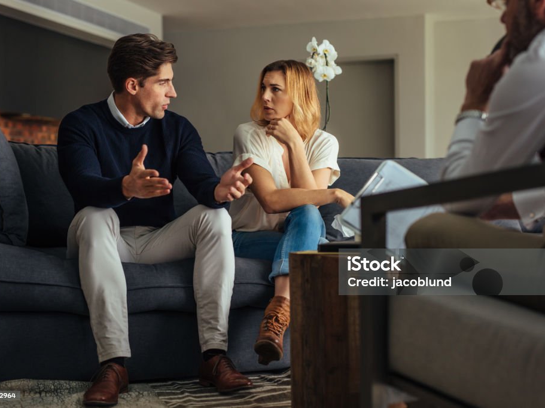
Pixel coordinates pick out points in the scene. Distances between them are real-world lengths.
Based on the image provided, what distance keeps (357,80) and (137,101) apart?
5.67 meters

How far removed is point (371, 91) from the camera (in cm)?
758

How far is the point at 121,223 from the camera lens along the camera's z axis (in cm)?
219

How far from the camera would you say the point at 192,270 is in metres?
2.05

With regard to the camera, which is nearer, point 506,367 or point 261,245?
point 506,367

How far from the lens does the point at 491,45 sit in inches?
284

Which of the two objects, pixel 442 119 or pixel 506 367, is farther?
pixel 442 119

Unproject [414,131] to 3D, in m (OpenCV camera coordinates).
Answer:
(1.64, -0.85, 7.23)

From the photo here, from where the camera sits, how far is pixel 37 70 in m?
6.14

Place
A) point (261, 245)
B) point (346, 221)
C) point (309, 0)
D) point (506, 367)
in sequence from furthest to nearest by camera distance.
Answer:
point (309, 0)
point (261, 245)
point (346, 221)
point (506, 367)

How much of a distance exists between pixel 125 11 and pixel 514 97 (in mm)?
6683

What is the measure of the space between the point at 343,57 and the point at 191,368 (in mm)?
5956

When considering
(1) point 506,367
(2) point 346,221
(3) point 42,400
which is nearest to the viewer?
(1) point 506,367

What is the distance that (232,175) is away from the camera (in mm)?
1922

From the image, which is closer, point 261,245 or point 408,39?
point 261,245

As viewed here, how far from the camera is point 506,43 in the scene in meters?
0.86

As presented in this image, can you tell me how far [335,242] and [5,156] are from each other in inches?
50.3

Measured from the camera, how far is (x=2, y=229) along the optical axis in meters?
2.14

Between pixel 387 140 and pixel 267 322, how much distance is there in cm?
594

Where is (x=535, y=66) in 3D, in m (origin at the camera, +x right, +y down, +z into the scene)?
(0.32, -0.17, 0.75)

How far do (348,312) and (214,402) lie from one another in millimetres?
586

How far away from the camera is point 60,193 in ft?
8.21

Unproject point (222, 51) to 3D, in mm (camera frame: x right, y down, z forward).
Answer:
(-627, -1905, 7808)
